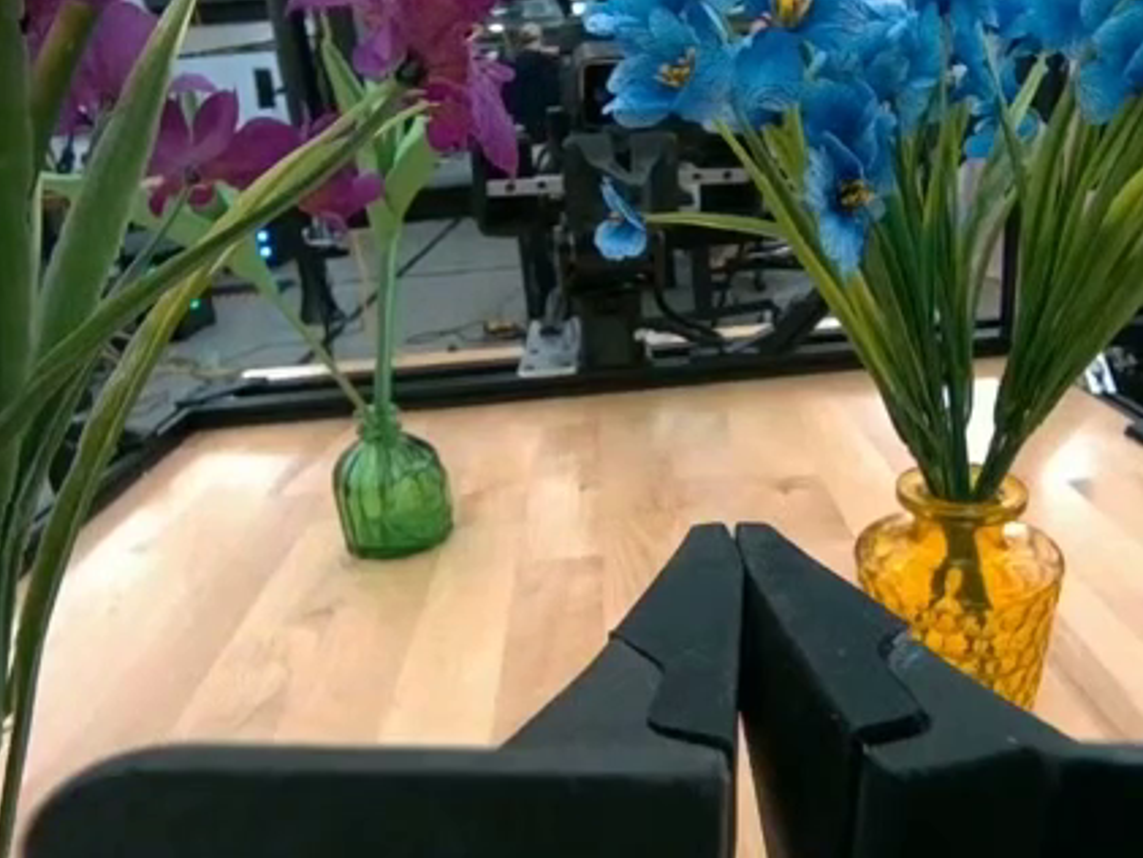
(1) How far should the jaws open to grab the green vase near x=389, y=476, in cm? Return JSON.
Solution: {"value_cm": 6.4}
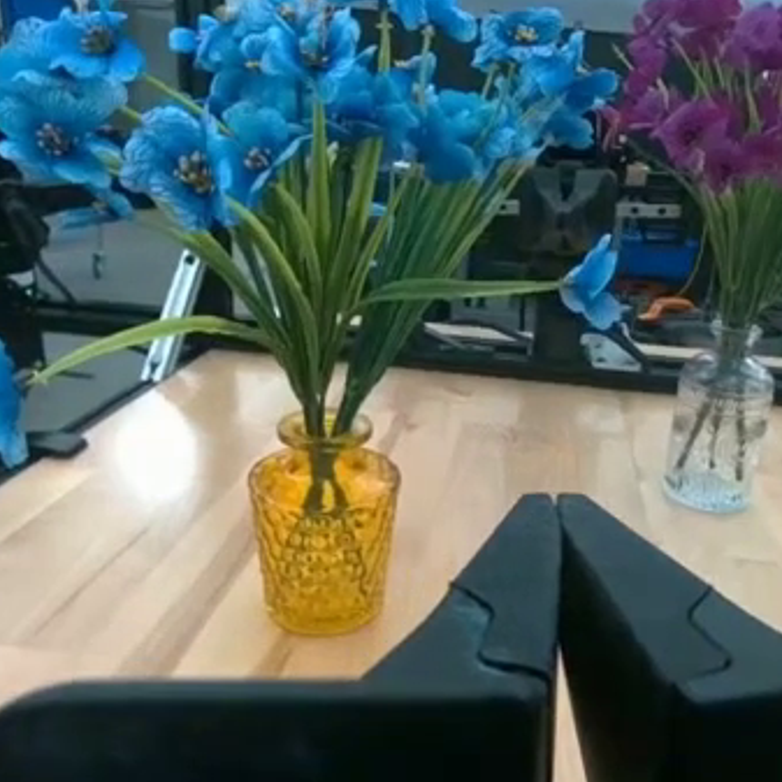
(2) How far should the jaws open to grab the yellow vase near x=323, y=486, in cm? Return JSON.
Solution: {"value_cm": 6.3}
